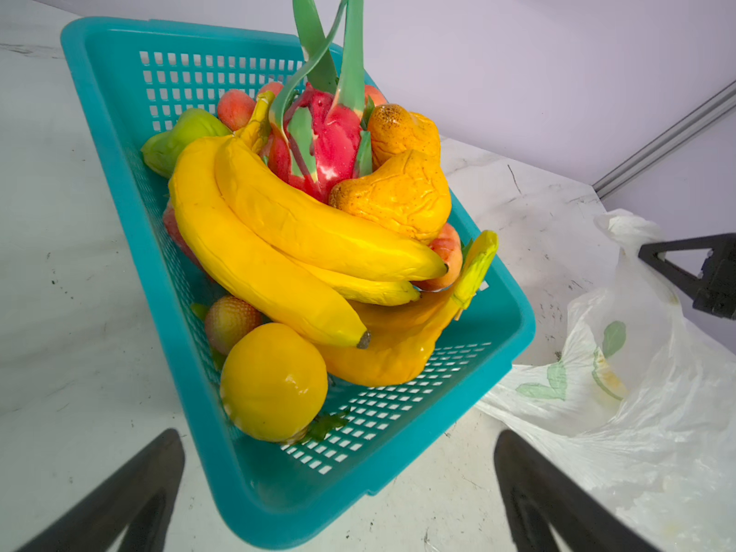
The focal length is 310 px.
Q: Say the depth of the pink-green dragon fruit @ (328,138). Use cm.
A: It's about 22.1 centimeters away.
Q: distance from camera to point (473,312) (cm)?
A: Point (473,312) sits about 30.1 centimeters away.
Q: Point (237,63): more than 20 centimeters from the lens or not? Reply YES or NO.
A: YES
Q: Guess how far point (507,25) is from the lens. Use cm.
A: That's 46.0 centimeters.
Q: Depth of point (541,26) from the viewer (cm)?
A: About 47.0 centimeters from the camera.
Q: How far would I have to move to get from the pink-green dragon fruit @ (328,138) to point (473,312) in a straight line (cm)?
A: Straight line: 19.4 centimeters.
